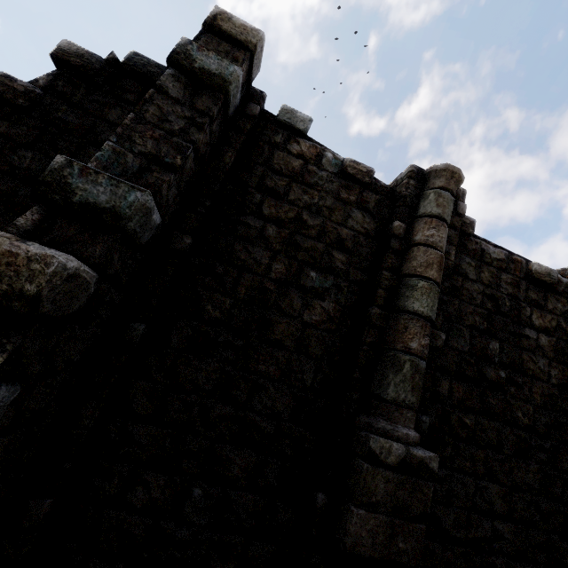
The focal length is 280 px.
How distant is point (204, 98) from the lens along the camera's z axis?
3691 mm

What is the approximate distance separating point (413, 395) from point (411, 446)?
0.65 meters

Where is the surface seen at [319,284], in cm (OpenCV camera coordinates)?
(59, 1, 469)

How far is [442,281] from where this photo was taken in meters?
4.96

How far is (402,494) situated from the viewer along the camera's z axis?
11.2 ft

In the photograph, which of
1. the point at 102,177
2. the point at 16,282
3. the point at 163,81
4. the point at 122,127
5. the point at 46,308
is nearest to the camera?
the point at 16,282

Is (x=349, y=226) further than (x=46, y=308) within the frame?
Yes

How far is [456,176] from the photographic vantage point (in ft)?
17.0

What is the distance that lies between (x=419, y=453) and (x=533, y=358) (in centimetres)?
360

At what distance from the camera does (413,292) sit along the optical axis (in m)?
4.43

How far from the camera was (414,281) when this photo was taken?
14.8 feet

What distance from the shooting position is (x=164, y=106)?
3465 mm

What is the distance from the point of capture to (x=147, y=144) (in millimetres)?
3256

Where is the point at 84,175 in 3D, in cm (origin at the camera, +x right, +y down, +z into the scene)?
(-181, -99, 259)

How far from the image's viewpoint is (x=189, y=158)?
3.54 m

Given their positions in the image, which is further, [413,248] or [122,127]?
[413,248]

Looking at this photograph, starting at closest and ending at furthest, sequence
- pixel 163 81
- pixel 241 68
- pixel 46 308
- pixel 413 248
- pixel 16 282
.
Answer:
pixel 16 282, pixel 46 308, pixel 163 81, pixel 241 68, pixel 413 248

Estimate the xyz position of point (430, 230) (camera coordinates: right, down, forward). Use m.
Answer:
(2.50, -0.91, 4.83)

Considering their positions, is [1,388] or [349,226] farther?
[349,226]

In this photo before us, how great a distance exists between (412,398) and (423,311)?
4.18 ft

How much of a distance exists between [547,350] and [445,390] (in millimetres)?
2525

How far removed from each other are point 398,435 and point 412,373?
84cm

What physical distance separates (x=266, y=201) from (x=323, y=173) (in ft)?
4.21
